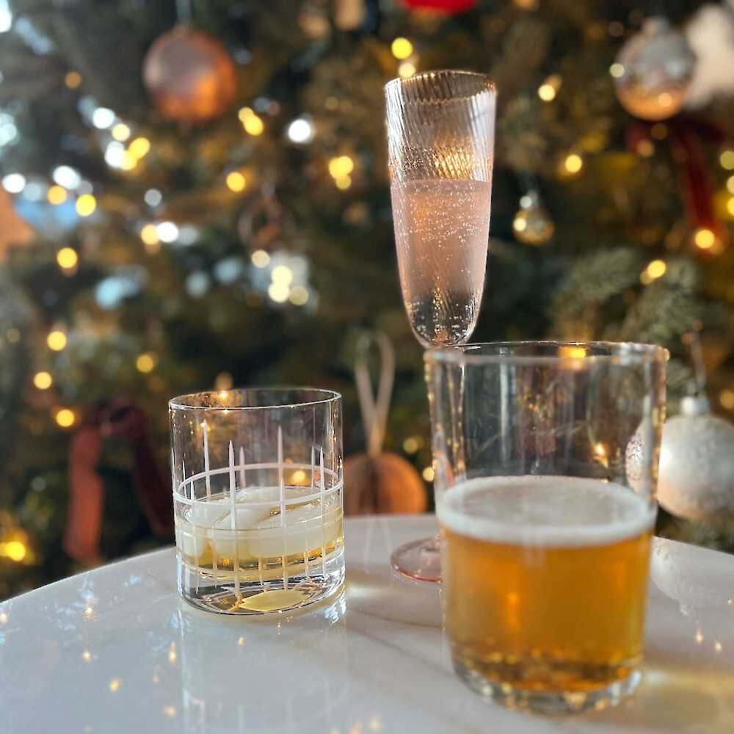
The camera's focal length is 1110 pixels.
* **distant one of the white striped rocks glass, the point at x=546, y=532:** The white striped rocks glass
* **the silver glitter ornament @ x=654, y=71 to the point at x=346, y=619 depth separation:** 25.9 centimeters
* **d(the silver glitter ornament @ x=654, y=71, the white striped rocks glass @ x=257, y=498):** 43.8 centimeters
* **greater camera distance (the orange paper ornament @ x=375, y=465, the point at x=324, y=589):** The orange paper ornament @ x=375, y=465
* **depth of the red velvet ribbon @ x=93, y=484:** 84.3 centimeters
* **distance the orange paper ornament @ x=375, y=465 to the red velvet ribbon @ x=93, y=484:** 22.1 centimeters
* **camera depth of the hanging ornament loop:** 84.5 centimeters
